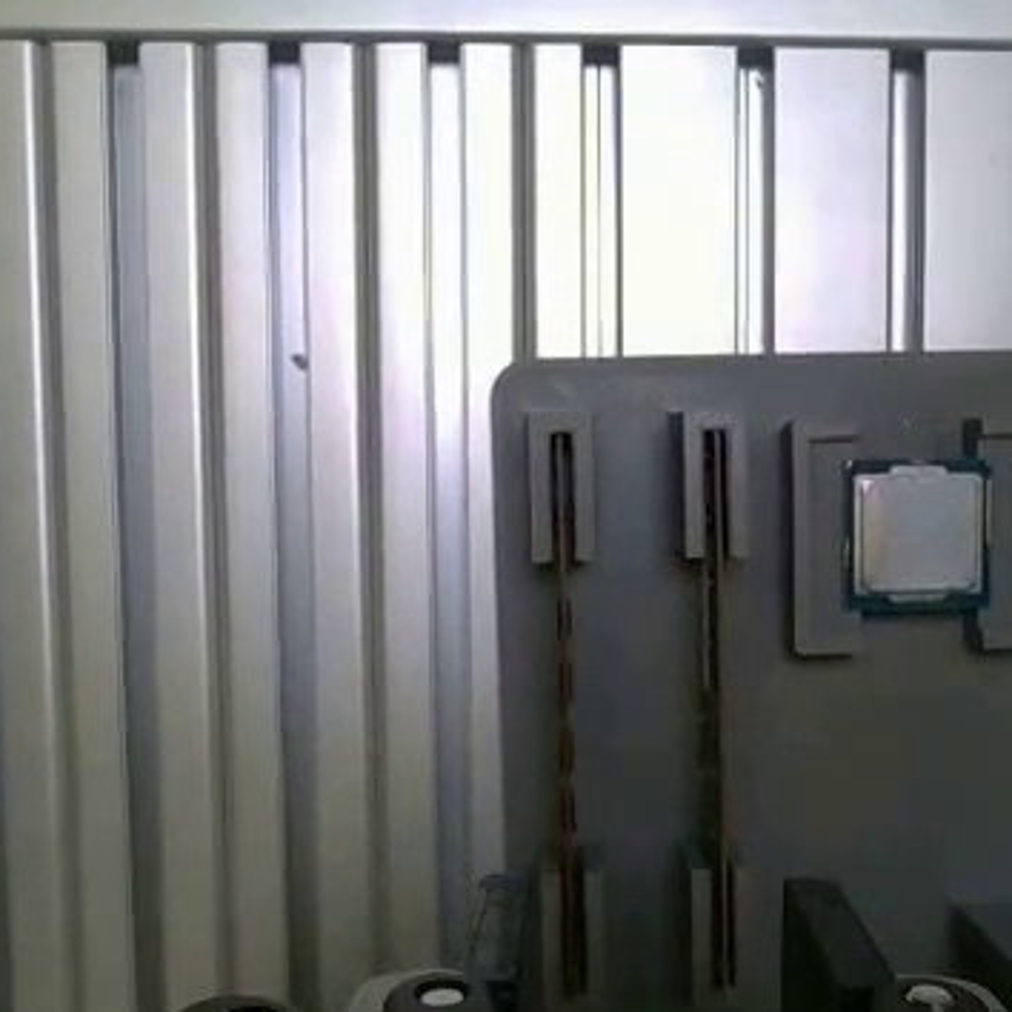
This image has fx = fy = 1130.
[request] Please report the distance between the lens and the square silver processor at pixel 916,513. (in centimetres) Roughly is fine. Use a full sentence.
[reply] The distance between the lens and the square silver processor at pixel 916,513 is 28 centimetres.
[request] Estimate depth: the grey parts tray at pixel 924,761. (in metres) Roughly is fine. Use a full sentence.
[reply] From the viewpoint of this photo, the grey parts tray at pixel 924,761 is 0.29 metres away.
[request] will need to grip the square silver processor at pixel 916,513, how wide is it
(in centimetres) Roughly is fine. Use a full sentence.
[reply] The physical width of the square silver processor at pixel 916,513 comes out to 3 centimetres.
